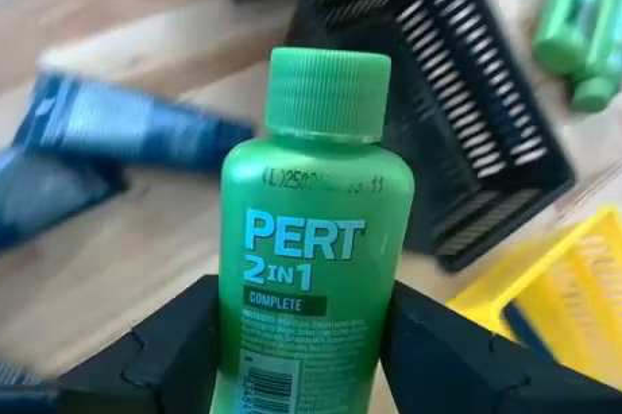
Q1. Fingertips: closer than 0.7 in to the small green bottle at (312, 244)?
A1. no

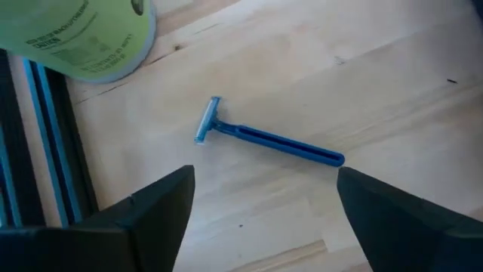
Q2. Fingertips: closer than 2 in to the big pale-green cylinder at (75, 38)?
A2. no

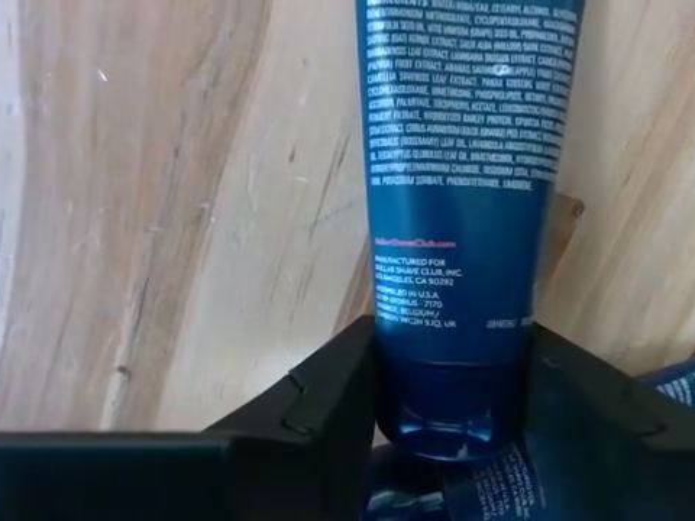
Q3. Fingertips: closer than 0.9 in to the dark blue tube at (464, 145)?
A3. no

